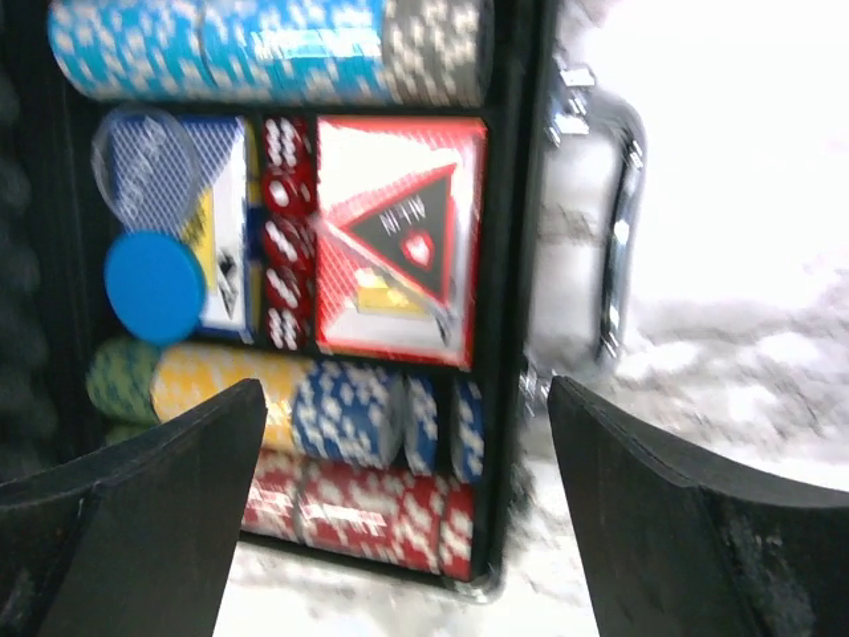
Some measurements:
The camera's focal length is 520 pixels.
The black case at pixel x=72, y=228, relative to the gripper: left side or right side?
left
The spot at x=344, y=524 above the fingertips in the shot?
no
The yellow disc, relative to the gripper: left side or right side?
left
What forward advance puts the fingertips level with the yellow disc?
47 mm
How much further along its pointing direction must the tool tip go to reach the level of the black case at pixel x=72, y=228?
96 mm
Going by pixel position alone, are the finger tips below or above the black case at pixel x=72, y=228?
below
